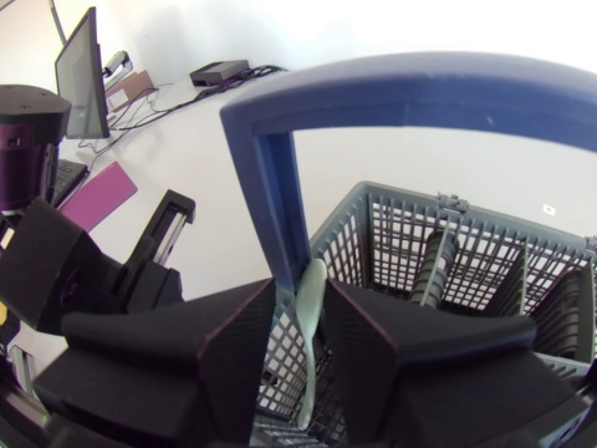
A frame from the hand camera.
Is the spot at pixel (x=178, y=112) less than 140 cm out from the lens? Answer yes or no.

yes

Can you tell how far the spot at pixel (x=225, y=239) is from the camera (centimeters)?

33.0

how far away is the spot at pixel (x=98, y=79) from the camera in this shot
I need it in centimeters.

53.2

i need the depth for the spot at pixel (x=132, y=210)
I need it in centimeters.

42.5

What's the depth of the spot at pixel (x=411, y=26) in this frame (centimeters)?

44.9

